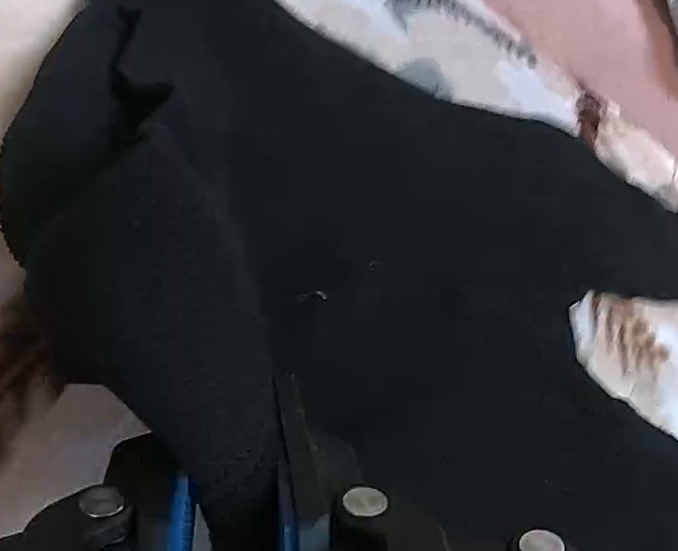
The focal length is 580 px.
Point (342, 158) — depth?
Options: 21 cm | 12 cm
21 cm
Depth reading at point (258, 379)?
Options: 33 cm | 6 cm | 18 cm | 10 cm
10 cm
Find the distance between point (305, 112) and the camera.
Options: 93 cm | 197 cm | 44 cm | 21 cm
21 cm
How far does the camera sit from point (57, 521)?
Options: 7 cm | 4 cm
7 cm
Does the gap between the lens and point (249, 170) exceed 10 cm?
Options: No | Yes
Yes
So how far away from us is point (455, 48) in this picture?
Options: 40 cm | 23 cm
40 cm
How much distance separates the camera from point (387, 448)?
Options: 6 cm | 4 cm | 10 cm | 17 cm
17 cm
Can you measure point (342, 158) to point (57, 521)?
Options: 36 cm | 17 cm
17 cm
